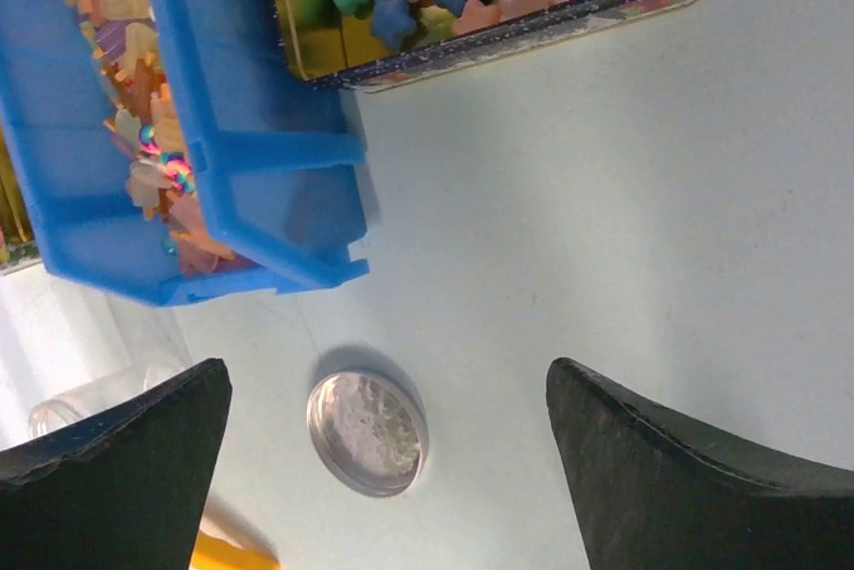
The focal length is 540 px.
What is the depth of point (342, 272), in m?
0.27
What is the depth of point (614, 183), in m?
0.23
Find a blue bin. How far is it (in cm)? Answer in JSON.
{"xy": [274, 150], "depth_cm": 23.8}
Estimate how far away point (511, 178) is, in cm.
25.9
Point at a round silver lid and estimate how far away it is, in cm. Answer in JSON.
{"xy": [362, 415], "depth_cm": 34.7}
